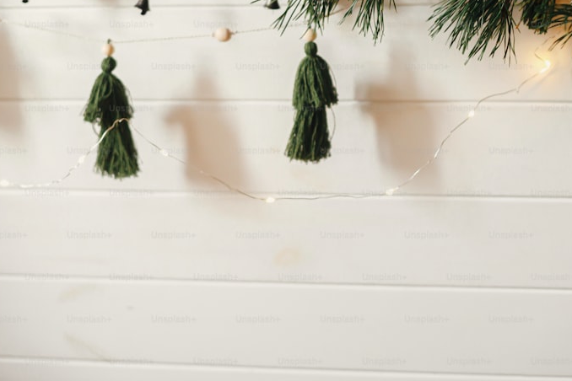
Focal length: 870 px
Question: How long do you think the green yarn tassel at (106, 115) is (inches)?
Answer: 4.4 inches

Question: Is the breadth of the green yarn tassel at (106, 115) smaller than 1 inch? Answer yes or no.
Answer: No

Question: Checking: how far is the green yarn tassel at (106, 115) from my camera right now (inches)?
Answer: 31.9 inches

